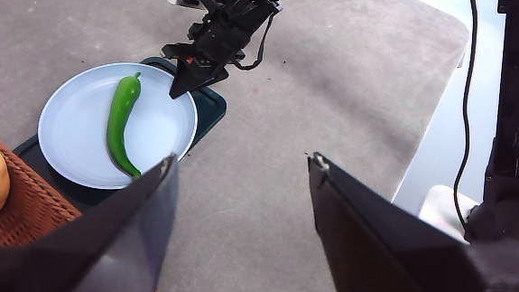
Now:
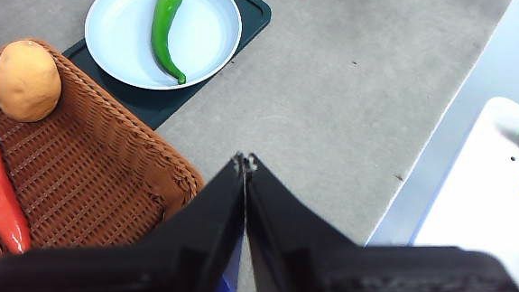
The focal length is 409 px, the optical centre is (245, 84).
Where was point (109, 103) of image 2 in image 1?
[60, 204]
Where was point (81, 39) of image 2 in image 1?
[34, 135]
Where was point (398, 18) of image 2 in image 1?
[344, 110]
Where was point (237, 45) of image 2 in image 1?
[193, 138]
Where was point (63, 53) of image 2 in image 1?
[14, 151]
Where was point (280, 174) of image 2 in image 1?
[236, 272]
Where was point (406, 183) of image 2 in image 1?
hidden
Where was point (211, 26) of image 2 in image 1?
[168, 119]
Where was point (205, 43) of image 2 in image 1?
[161, 137]
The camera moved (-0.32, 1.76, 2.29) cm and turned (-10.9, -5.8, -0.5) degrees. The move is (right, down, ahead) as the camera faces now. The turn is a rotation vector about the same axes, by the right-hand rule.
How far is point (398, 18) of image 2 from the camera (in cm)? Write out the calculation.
Match in image 1: (344, 110)
Lens distortion: small
With the camera's turn undone = (344, 110) rotated by (10.9, 5.8, 0.5) degrees = (390, 32)
Parallax in y = 32 − 18 = 14 px
Pixels from centre = 32 − 84 = -52 px
Depth = (focal length × move down − pixels from centre × move ahead) / parallax = (409 × 1.76 − (-52) × 2.29) / 14 = (719.84 − (-119.08)) / 14 = 838.92 / 14 = 59.9 cm
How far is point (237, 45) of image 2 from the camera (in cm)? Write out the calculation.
Match in image 1: (193, 138)
Lens distortion: small
With the camera's turn undone = (193, 138) rotated by (10.9, 5.8, 0.5) degrees = (235, 59)
Parallax in y = 59 − 45 = 14 px
Pixels from centre = 59 − 84 = -25 px
Depth = (focal length × move down − pixels from centre × move ahead) / parallax = (409 × 1.76 − (-25) × 2.29) / 14 = (719.84 − (-57.25)) / 14 = 777.09 / 14 = 55.5 cm
